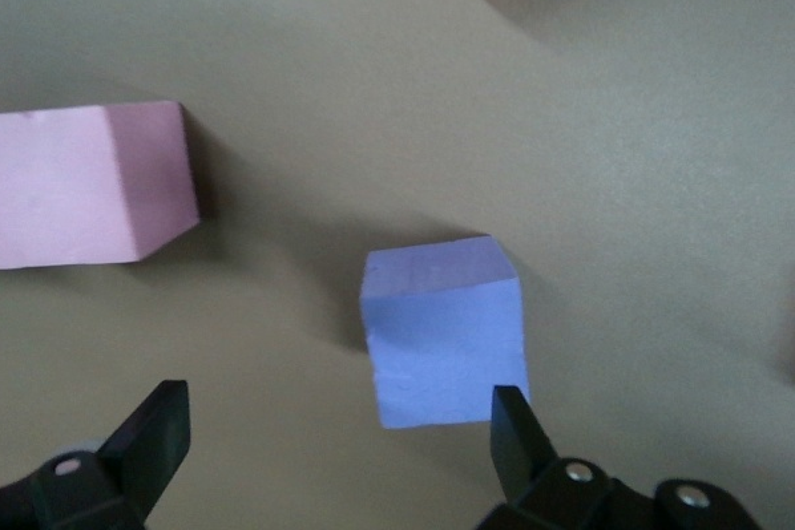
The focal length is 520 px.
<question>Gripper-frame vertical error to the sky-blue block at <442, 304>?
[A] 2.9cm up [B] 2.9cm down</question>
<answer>A</answer>
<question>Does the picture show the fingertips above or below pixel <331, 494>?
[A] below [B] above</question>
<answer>B</answer>
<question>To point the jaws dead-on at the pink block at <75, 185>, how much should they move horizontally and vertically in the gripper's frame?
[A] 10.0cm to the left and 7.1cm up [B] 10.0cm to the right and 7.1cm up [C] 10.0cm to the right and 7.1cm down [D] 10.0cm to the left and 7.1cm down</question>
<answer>A</answer>
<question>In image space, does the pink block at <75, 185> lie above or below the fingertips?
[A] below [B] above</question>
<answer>B</answer>
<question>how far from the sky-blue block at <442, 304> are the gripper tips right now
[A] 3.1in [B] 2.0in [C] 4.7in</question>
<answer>B</answer>
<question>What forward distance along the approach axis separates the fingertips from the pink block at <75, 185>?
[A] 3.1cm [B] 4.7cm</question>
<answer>A</answer>
